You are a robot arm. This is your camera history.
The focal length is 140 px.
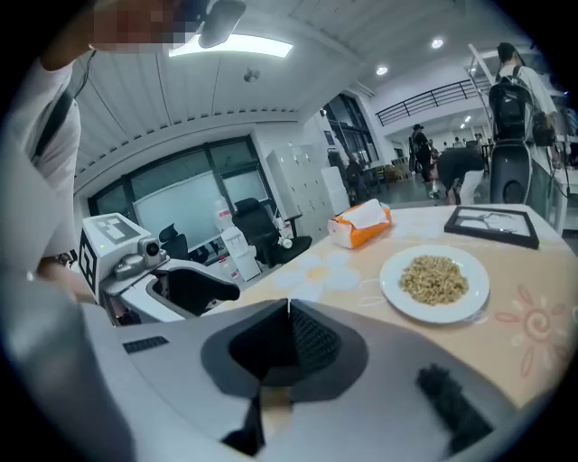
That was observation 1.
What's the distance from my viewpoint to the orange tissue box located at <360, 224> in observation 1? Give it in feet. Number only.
1.0
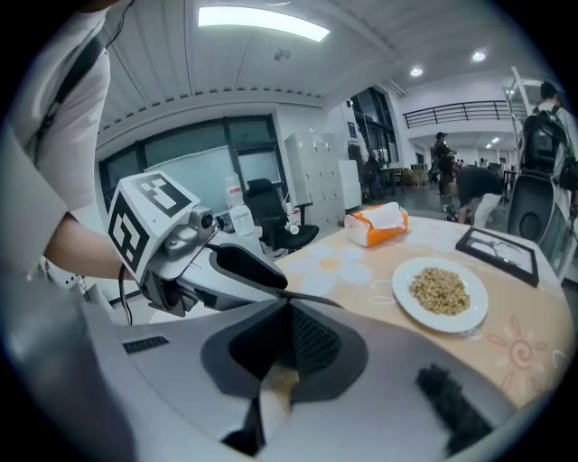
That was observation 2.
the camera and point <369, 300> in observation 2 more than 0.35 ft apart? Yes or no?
Yes
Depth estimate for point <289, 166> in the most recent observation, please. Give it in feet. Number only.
7.9
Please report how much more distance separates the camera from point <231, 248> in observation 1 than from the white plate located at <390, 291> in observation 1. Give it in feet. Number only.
5.6
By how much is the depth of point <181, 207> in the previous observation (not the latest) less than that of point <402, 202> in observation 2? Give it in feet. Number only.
1.4
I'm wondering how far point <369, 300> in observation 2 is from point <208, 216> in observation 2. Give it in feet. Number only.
0.8
